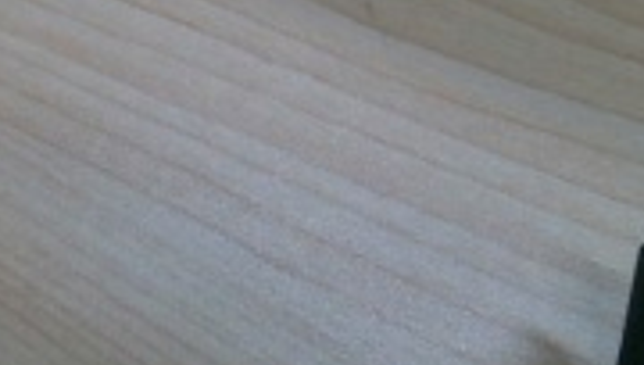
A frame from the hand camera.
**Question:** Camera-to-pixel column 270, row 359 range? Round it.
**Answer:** around 10 cm

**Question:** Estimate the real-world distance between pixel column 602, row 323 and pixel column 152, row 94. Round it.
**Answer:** around 7 cm

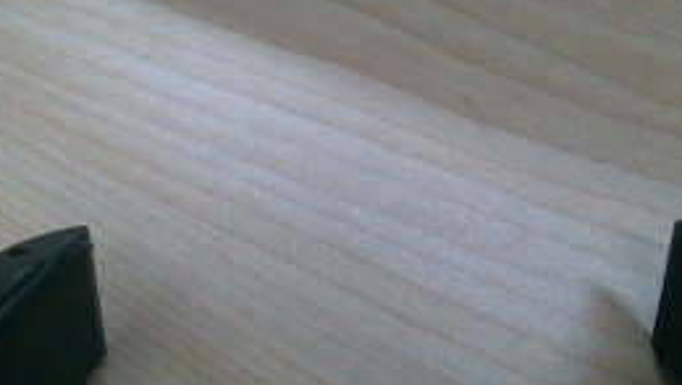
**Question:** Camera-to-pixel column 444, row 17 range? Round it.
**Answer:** around 13 cm

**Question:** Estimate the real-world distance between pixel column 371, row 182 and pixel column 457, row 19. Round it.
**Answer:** around 5 cm

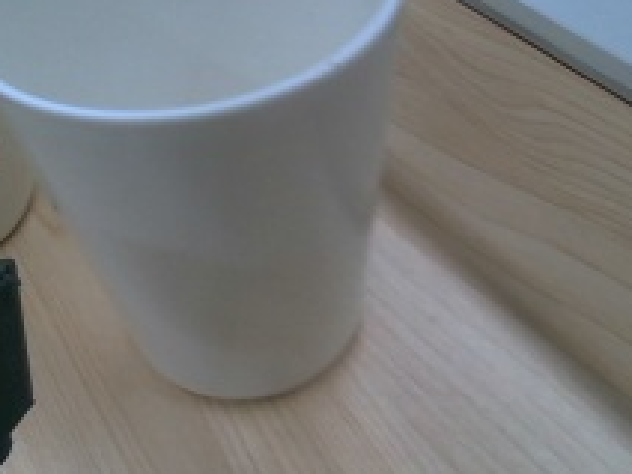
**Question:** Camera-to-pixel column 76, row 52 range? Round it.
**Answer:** around 13 cm

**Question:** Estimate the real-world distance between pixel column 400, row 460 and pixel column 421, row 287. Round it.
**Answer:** around 5 cm

